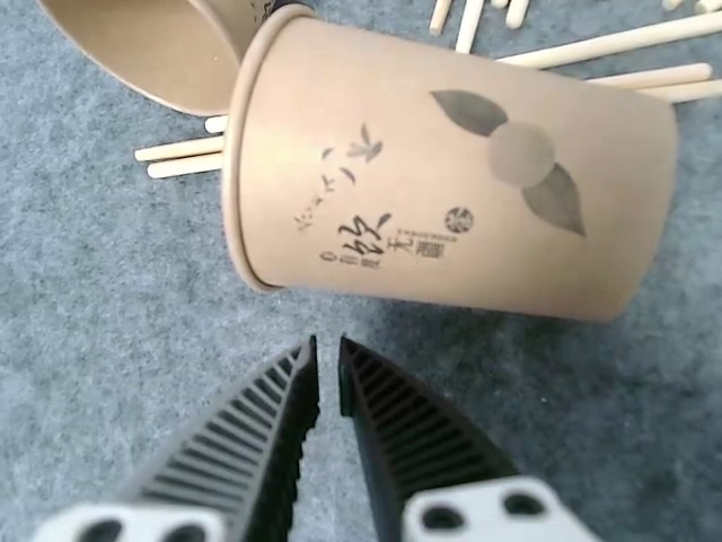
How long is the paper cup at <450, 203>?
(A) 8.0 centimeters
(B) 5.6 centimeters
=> A
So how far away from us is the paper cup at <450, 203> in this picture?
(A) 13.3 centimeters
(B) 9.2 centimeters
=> B
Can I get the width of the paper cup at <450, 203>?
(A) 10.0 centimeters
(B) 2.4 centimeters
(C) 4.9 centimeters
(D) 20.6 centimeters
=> C
